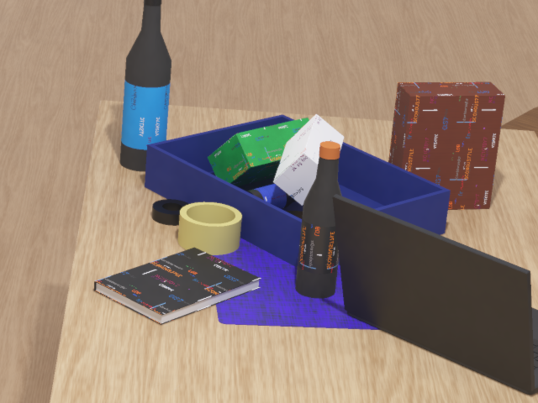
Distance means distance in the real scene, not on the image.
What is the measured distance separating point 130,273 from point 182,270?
0.079m

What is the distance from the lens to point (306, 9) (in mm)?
6609

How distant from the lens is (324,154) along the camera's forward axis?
277.9 cm

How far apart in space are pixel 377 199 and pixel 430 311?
564 millimetres

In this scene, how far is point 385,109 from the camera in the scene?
5719mm

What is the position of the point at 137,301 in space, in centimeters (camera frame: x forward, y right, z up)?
(274.8, -18.7, -14.3)

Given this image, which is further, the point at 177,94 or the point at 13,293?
the point at 177,94

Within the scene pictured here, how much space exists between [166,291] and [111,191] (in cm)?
42.0

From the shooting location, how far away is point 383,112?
569.0cm

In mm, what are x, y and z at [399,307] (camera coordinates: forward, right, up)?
(2711, 183, -149)

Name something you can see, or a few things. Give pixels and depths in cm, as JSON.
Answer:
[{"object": "bottle", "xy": [145, 91], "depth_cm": 320.4}, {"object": "laptop", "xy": [438, 294], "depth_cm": 263.9}]

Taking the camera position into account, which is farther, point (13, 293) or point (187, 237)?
point (13, 293)

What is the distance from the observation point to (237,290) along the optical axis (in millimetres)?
2828

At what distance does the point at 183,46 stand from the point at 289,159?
3.109m

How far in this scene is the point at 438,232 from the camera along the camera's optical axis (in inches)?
122.30

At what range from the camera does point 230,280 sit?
2.841 metres

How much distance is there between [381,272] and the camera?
2.699 meters

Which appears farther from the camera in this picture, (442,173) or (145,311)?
(442,173)
